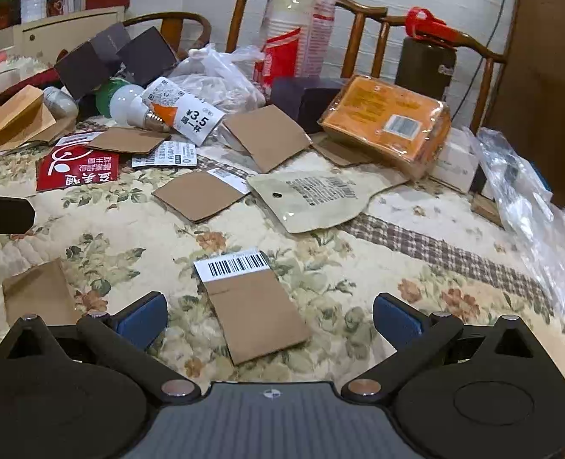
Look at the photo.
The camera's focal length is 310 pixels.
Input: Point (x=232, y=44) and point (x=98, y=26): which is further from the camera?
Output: Point (x=98, y=26)
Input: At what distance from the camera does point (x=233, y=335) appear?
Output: Approximately 14.2cm
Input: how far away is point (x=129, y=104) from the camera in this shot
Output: Approximately 28.6cm
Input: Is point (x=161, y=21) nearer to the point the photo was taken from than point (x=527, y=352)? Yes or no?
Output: No
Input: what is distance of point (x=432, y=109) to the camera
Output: Approximately 25.4cm
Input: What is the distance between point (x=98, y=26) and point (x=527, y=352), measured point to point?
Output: Approximately 167.0cm
